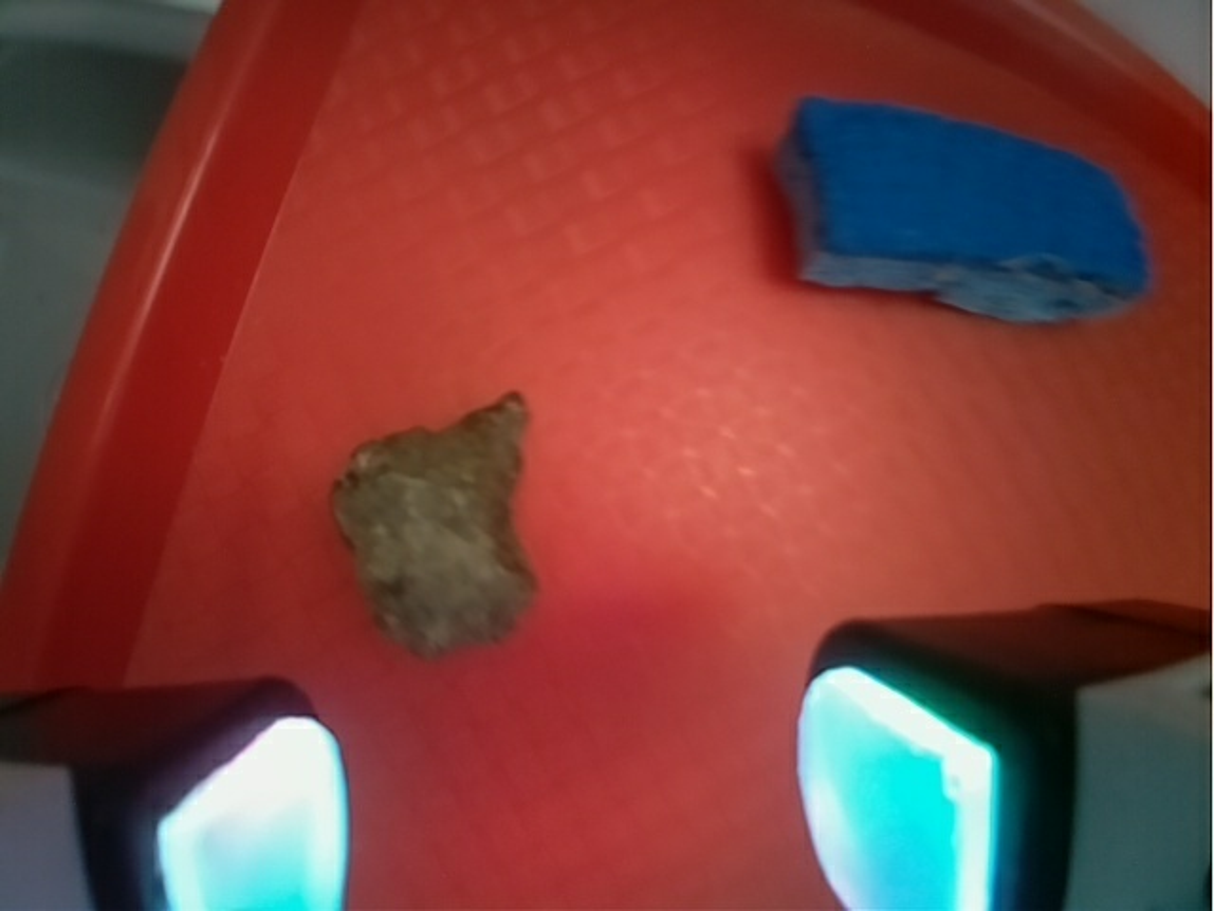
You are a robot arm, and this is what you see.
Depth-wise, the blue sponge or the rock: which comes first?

the rock

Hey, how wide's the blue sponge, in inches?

about 1.2 in

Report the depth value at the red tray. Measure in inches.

about 4.5 in

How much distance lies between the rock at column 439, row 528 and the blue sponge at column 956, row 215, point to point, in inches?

about 3.9 in

